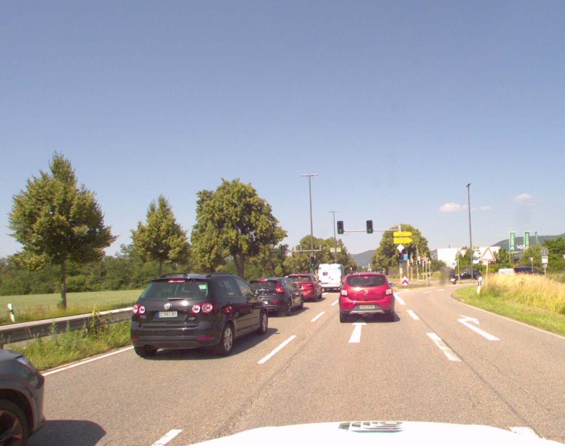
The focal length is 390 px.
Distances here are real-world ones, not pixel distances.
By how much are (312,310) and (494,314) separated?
24.0ft

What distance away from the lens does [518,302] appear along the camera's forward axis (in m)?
15.2

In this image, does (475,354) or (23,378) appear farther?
(475,354)

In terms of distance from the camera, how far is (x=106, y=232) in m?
31.4

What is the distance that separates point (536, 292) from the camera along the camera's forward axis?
14.9 m

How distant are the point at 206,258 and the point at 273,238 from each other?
14.0m

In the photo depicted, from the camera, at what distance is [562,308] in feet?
38.3

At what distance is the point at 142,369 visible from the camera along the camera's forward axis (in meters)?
6.91

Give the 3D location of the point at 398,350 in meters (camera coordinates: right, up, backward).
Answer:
(2.22, -2.42, -7.12)

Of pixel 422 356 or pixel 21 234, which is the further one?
pixel 21 234

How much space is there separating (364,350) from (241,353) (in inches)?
94.3

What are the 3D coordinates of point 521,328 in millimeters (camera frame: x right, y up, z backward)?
(6049, -2590, -8828)

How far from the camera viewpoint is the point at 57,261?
98.5 ft

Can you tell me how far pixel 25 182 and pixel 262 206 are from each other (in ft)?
123

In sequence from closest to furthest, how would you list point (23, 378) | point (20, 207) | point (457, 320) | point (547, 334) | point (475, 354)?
1. point (23, 378)
2. point (475, 354)
3. point (547, 334)
4. point (457, 320)
5. point (20, 207)

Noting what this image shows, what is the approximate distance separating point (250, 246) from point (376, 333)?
58.5 meters

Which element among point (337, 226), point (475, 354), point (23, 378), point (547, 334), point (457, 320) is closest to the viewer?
point (23, 378)

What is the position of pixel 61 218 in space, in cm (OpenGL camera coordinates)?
(-1392, 8, -2962)

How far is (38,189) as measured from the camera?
99.7 ft

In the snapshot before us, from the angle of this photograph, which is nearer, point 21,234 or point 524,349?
point 524,349

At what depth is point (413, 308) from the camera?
598 inches

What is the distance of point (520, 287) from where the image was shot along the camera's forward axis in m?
16.7

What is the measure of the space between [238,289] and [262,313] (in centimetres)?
147
